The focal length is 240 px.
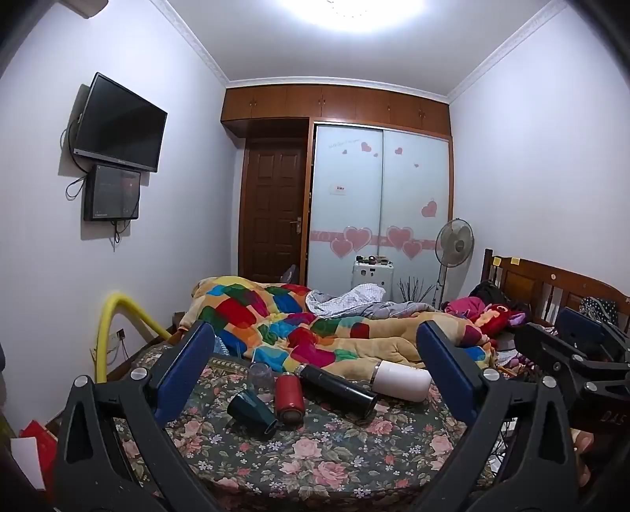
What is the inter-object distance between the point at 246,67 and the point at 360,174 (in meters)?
1.690

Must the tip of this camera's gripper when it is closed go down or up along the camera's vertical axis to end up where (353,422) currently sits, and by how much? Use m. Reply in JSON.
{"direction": "down", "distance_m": 0.332}

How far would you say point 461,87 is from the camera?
1.710 m

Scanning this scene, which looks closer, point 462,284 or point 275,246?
point 462,284

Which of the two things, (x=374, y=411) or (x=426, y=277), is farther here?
(x=426, y=277)

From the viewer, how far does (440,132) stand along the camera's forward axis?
2199 mm

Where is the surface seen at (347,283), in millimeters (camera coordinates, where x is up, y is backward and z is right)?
(-305, -2474, 325)

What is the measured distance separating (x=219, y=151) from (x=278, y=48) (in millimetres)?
1320

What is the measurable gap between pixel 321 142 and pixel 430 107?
4.459ft

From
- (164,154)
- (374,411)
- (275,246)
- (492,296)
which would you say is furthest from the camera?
(275,246)

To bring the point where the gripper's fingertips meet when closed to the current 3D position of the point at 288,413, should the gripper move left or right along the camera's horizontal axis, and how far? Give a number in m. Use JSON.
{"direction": "left", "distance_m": 0.055}

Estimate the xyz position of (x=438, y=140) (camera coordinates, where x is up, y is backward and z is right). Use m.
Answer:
(1.261, -2.224, 1.358)

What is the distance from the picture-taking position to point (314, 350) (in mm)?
857

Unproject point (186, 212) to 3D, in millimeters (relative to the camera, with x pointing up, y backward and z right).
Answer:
(372, -1924, -1148)

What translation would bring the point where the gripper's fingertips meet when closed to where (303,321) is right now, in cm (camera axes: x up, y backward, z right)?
(-27.3, -94.6, -5.5)

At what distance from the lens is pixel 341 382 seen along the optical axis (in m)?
0.492

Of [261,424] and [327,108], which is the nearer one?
[261,424]

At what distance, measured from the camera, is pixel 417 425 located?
15.70 inches

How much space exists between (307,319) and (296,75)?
2461mm

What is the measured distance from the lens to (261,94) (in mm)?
2236

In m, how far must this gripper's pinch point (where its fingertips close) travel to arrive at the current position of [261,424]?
0.399

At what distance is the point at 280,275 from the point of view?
3137 mm

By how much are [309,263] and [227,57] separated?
7.569 ft

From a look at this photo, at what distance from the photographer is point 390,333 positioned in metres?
0.935

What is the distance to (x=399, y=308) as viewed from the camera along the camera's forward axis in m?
1.058

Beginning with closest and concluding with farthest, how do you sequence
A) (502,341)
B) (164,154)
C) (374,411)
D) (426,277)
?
(374,411), (502,341), (164,154), (426,277)

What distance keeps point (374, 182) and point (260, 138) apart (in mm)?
1677
